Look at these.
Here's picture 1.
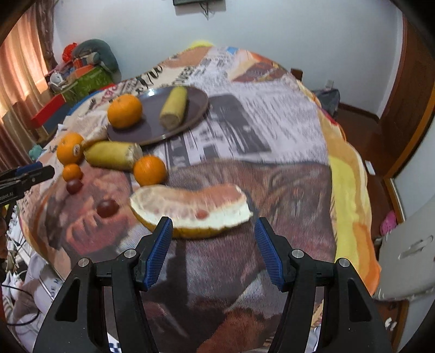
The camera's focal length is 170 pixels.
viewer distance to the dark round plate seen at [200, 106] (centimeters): 26.3
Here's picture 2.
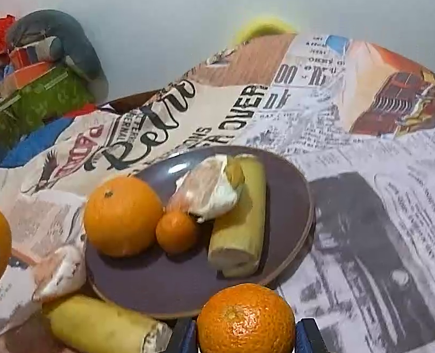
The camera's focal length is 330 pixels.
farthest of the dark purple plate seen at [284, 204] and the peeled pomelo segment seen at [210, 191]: dark purple plate
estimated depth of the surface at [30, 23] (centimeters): 140.8
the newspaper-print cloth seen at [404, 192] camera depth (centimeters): 24.6
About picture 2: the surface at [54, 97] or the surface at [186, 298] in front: surface at [186, 298]
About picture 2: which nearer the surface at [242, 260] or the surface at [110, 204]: surface at [242, 260]
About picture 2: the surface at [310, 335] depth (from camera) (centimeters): 9.2
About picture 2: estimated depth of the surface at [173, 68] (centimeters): 160.9
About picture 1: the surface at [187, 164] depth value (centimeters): 19.7
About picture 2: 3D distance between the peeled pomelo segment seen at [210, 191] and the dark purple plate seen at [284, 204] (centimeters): 7.1
